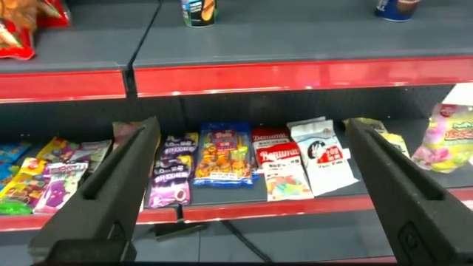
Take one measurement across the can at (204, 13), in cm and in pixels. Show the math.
Real size: about 5.9 cm
Edge pixels: (183, 13), (216, 13)
Size in the image = 216 - 183 = 33 px
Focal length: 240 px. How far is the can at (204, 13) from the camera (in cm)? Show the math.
Depth = focal length * real size / size in the image = 240 * 5.9 / 33 = 42.9 cm
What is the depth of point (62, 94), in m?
0.36
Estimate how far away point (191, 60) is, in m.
0.34
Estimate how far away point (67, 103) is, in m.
0.73
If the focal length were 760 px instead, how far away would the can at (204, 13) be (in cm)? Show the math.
Depth = focal length * real size / size in the image = 760 * 5.9 / 33 = 135.9 cm
